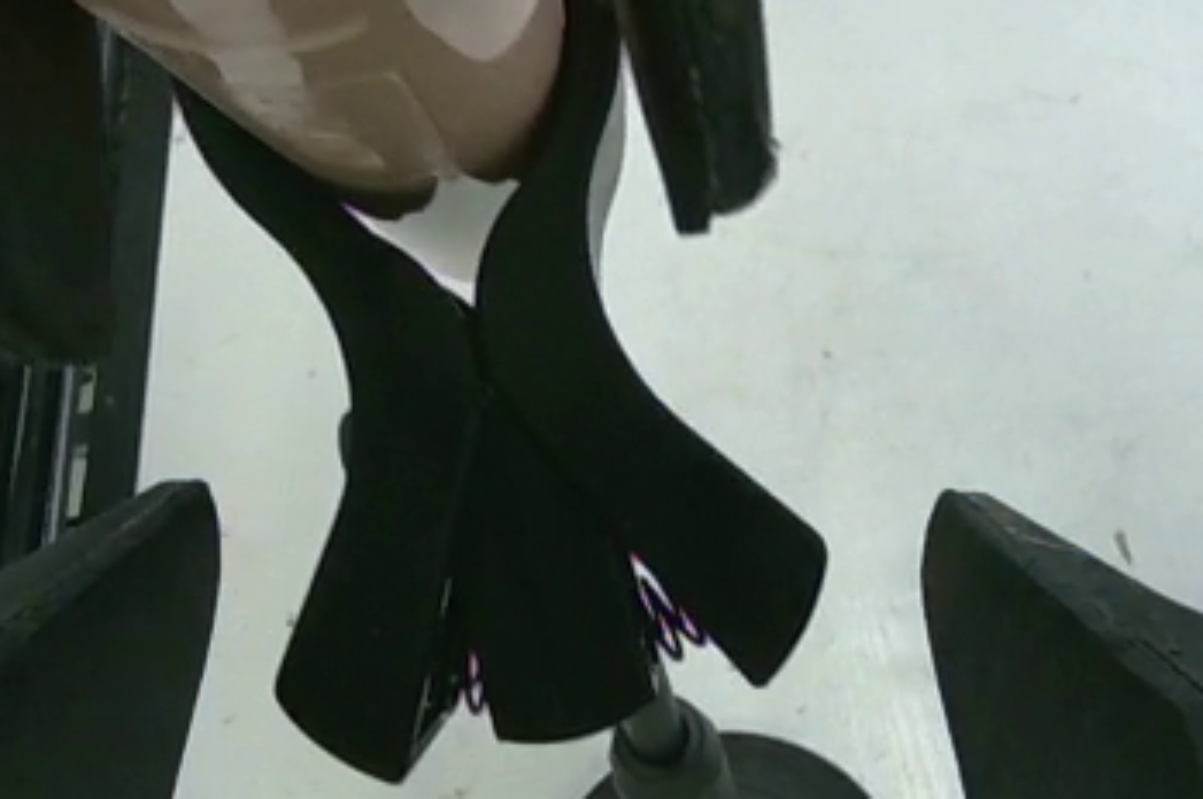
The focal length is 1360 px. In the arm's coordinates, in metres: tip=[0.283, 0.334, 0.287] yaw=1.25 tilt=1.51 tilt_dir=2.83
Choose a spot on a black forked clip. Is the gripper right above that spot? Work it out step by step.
Black forked clip: pixel (515, 463)
Spot straight below the gripper: (569, 524)
Error right in the picture ≈ -0.001 m
Error up in the picture ≈ -0.008 m (measured in the arm's xy plane; from this camera angle, the point appears above the landing spot)
Picture right, in the arm's axes = (cos(yaw), sin(yaw)) = (cos(1.25), sin(1.25)) = (0.315, 0.949)
Picture up, in the arm's axes = (-sin(yaw), cos(yaw)) = (-0.949, 0.315)
Move = error right × picture right + error up × picture up = -0.001 × (0.315, 0.949) + (-0.008) × (-0.949, 0.315) = (0.007, -0.003) m
Goal = tip + move = (0.283, 0.334) + (0.007, -0.003) = (0.290, 0.331) m
Distance to move = √(0.007² + (-0.003)²) = 0.008 m
Lined up (within 0.02 m)? 0.008 < 0.02, so yes
